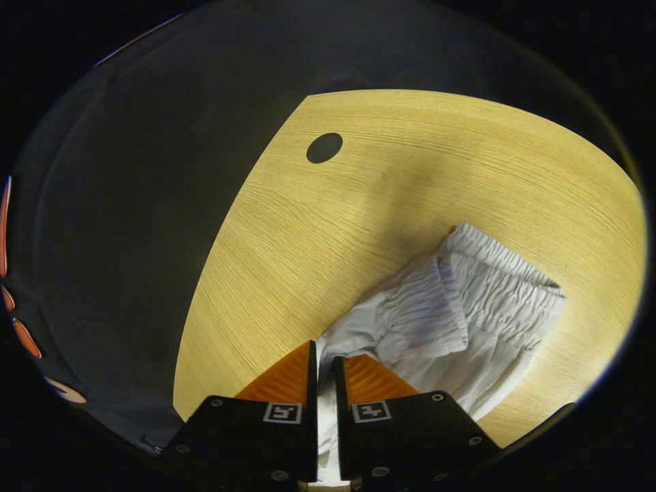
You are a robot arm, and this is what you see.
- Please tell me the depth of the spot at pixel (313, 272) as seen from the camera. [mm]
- ~223 millimetres
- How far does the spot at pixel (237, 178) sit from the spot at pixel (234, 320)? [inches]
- ~10.4 inches
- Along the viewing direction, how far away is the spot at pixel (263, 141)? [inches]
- ~13.4 inches
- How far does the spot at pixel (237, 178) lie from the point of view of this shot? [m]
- ~0.342 metres
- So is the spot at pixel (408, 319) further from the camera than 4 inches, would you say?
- Yep
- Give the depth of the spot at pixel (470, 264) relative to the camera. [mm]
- ~135 millimetres
